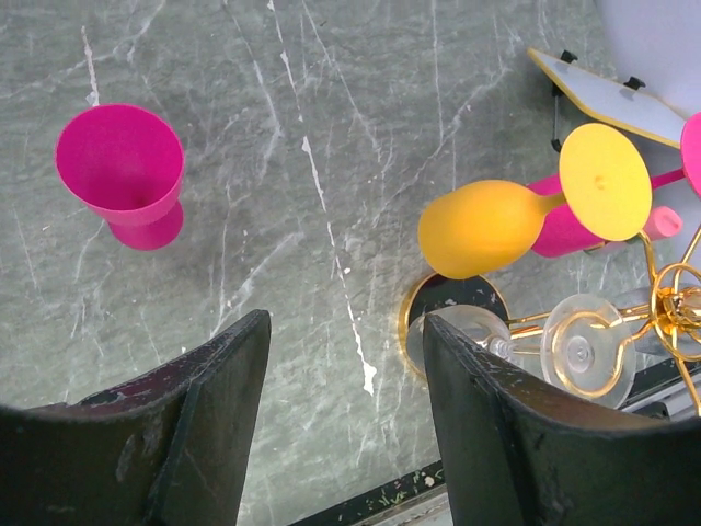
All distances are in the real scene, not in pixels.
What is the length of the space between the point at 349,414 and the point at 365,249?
0.199 m

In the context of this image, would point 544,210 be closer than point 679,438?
No

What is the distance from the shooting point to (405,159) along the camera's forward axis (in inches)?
22.79

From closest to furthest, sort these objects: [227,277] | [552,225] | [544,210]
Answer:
[544,210], [552,225], [227,277]

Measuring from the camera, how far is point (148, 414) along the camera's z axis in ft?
0.210

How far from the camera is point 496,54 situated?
2.183 ft

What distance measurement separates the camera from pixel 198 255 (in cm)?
47.2

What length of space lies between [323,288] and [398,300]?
0.098m

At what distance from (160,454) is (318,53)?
1.906ft

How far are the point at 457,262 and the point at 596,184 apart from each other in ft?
0.427

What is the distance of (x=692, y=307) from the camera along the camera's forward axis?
0.278 metres

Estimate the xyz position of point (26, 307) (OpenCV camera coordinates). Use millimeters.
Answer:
(-313, 40, 412)

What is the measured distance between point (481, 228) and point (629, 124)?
0.360 m

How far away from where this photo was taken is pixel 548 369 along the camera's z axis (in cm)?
22.9

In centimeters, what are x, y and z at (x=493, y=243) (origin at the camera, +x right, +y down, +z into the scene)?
(11.2, -1.7, 33.2)

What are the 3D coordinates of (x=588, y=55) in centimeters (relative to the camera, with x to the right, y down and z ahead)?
(41.6, -36.6, 73.7)

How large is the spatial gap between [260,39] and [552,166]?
0.468 metres

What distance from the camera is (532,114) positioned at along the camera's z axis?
0.670 metres

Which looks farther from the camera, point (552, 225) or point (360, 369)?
point (360, 369)

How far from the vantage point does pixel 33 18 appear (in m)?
0.454

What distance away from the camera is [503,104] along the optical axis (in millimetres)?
653

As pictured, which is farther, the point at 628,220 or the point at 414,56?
the point at 414,56

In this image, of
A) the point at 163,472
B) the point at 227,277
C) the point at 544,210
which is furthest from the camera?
the point at 227,277
